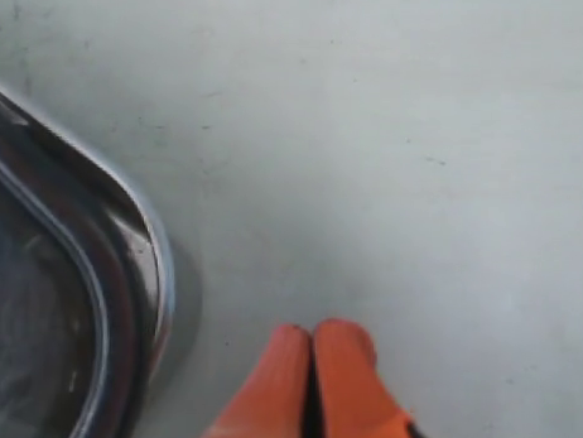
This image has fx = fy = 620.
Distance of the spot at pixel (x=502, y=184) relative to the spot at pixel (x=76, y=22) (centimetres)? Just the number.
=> 15.4
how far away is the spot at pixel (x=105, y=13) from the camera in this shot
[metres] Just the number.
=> 0.218
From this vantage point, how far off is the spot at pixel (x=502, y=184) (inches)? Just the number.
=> 7.3
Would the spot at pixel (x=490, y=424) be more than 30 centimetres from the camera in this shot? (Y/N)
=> N
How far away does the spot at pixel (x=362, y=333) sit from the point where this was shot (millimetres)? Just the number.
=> 186
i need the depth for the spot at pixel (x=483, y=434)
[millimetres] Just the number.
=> 177
